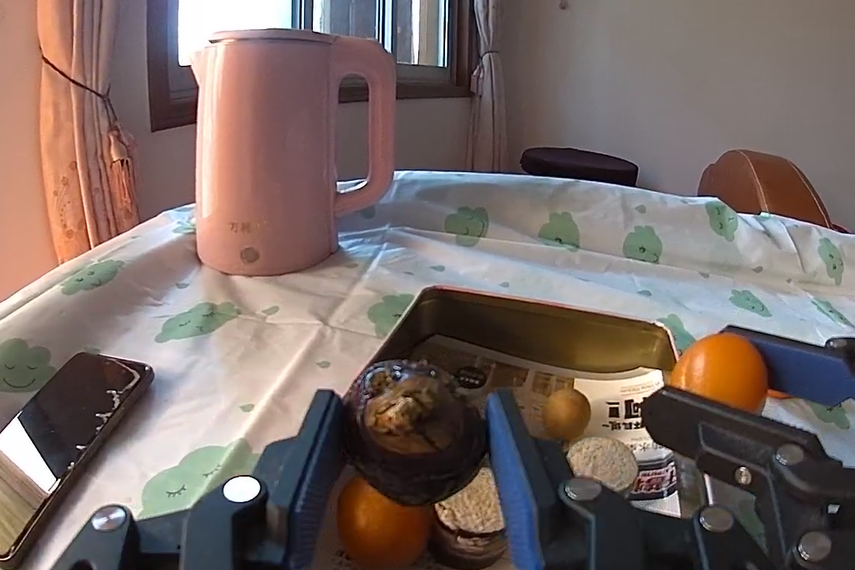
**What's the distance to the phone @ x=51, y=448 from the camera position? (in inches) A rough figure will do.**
7 in.

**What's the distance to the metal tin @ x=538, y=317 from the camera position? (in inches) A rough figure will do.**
10 in.

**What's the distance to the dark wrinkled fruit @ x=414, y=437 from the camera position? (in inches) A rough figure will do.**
4 in.

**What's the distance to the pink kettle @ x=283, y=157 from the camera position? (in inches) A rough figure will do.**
14 in.

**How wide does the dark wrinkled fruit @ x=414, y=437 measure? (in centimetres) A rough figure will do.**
3 cm.

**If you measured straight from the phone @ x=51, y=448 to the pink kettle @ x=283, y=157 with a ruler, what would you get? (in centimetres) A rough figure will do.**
29 cm.

